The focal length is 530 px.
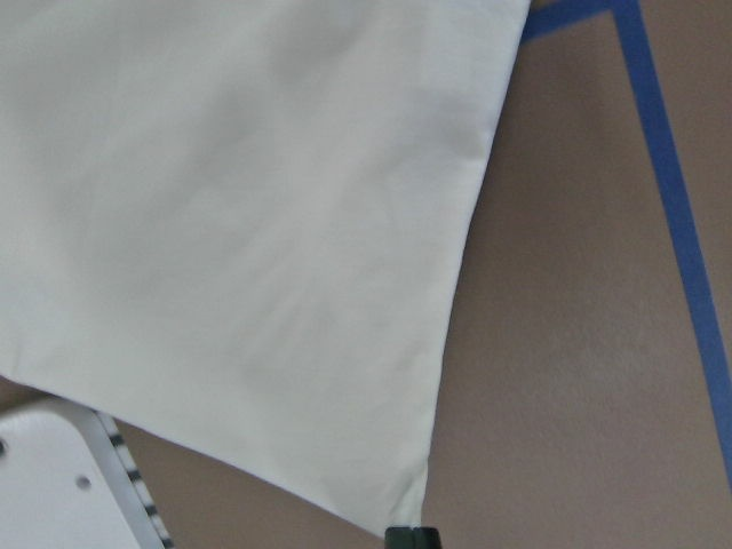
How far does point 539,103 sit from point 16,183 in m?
0.22

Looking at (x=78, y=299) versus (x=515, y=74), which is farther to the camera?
(x=78, y=299)

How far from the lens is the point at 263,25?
8.08 inches

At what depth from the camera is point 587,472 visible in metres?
0.24

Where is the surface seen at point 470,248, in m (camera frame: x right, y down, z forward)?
(0.043, -0.010, 0.220)

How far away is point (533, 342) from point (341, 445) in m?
0.10

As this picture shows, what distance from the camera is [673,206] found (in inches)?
8.41

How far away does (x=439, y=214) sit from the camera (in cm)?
21.7

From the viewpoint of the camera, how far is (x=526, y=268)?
0.726 ft

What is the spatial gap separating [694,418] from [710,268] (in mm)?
67

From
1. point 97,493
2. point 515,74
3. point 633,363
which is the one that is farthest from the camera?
point 97,493

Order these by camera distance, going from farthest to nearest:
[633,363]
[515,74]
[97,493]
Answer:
[97,493] > [633,363] > [515,74]

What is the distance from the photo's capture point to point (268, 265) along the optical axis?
0.739 feet

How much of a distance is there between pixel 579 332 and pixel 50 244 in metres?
0.23

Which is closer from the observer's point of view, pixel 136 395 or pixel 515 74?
pixel 515 74

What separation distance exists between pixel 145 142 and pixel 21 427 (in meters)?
0.14

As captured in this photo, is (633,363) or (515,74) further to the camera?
(633,363)

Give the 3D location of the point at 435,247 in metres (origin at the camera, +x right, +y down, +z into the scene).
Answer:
(0.028, -0.010, 0.220)

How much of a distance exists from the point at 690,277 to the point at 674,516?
4.43 inches

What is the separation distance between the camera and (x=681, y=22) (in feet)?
0.66

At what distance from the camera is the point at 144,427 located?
24.2 centimetres

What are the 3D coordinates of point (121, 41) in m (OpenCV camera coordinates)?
(-0.097, -0.092, 0.209)

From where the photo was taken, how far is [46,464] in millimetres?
247
